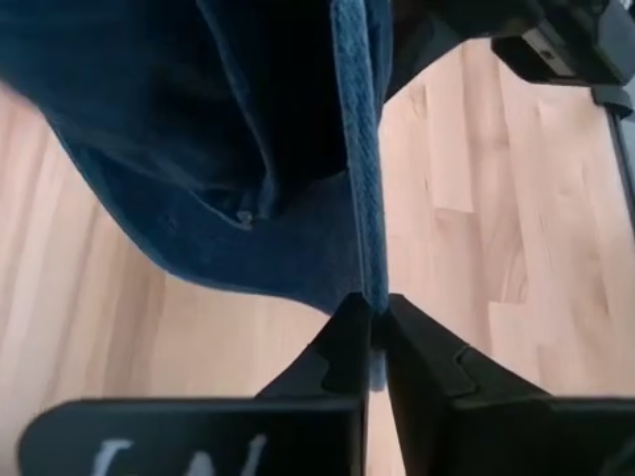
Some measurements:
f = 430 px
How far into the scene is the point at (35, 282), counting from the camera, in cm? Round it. 26 cm.
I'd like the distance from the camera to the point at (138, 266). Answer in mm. 283 mm.
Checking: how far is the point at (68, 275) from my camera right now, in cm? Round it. 27 cm.
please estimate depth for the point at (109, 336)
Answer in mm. 266 mm.
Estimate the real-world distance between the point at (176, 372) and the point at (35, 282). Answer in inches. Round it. 4 in.
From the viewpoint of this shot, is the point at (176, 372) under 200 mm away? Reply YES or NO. NO.
